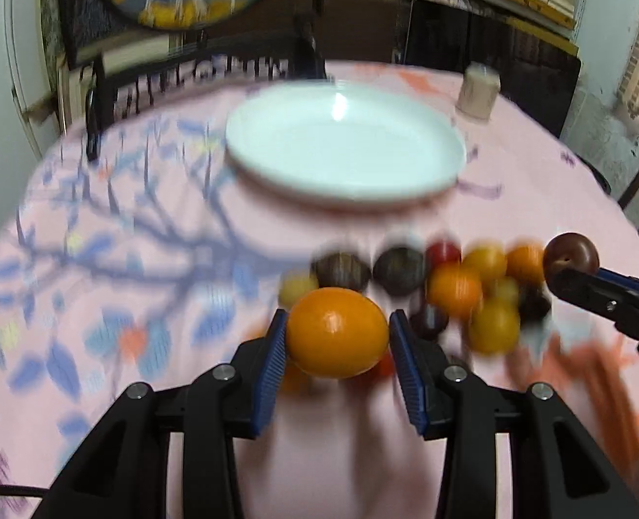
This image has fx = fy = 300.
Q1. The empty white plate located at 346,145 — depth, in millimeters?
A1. approx. 313 millimeters

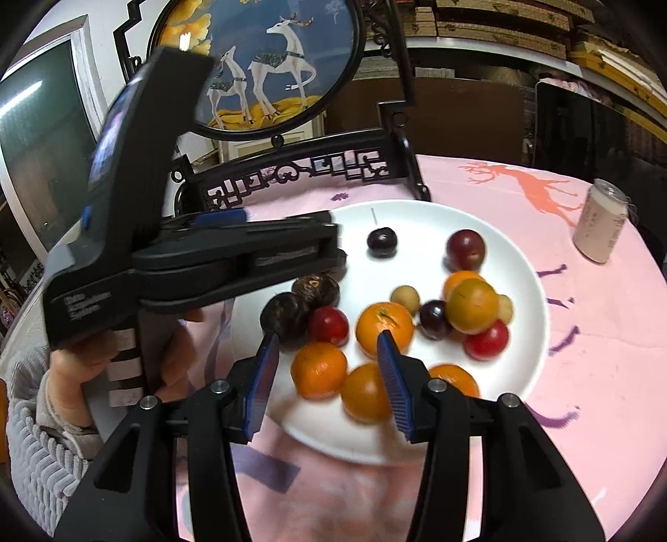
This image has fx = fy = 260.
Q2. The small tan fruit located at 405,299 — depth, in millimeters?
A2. approx. 186 millimeters

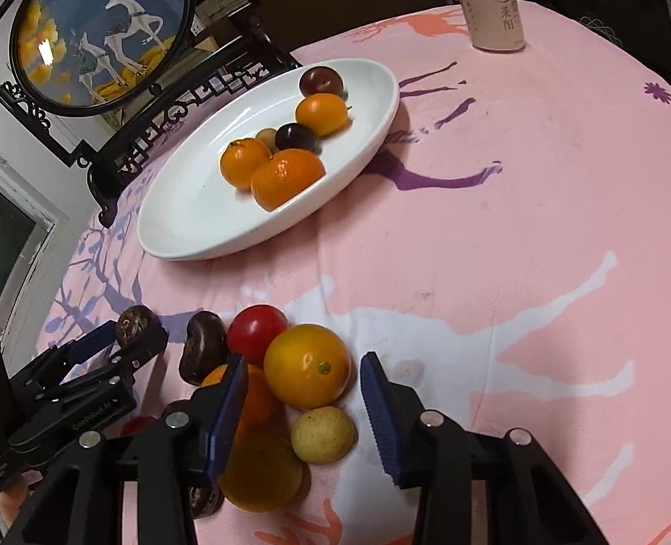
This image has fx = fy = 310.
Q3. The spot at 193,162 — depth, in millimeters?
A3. approx. 301 millimeters

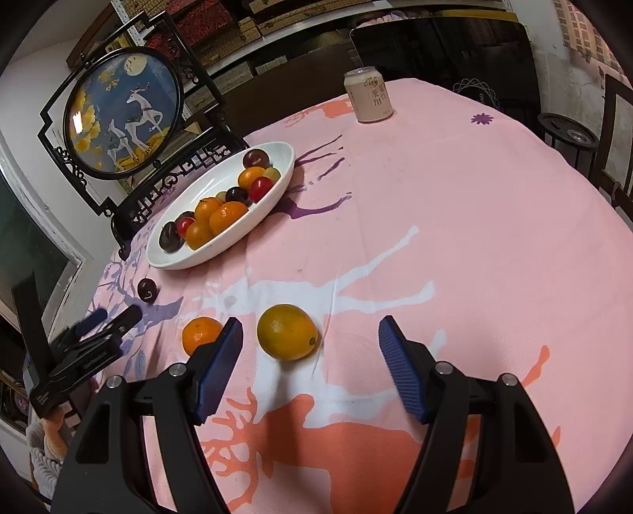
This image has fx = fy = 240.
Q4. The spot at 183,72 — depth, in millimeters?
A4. approx. 343 millimeters

